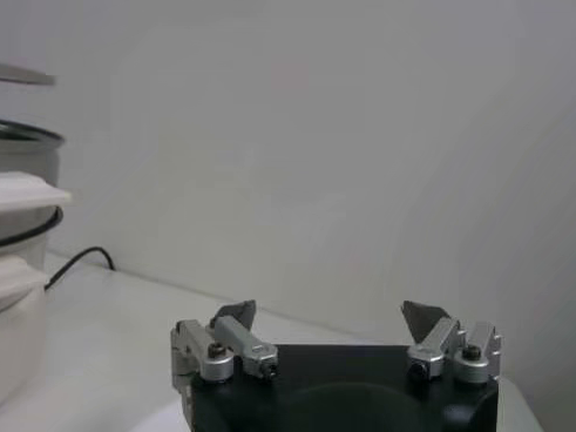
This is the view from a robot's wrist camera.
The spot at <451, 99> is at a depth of 18.5 inches.
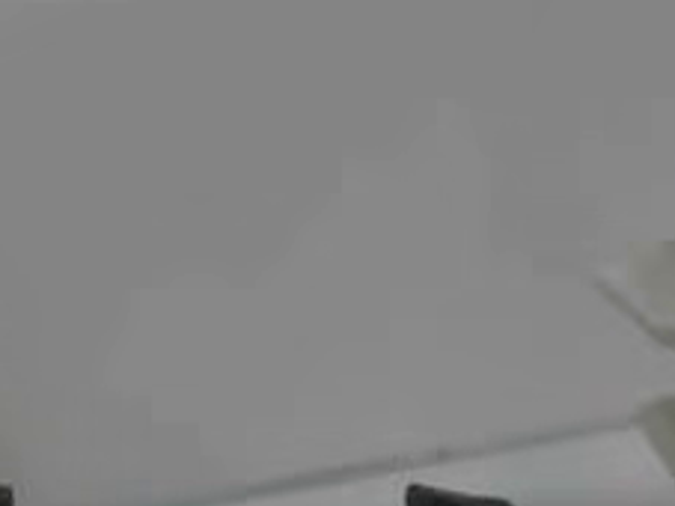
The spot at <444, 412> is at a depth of 27.9 inches.
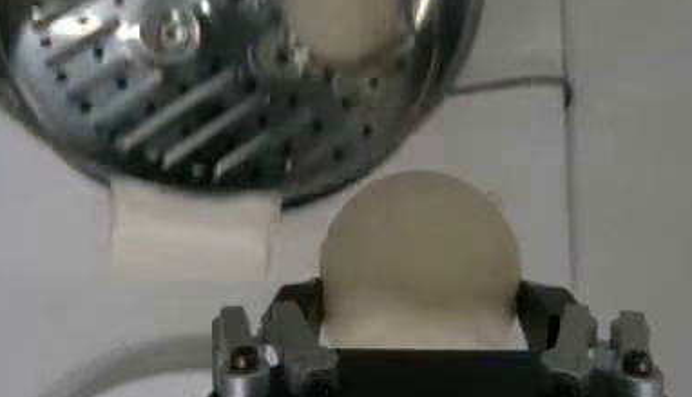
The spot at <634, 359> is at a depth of 5.9 inches.
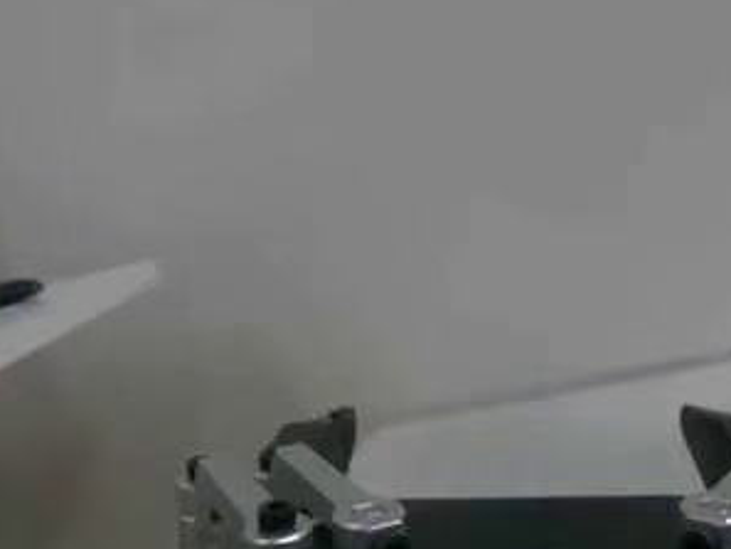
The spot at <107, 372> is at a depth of 33.3 inches.
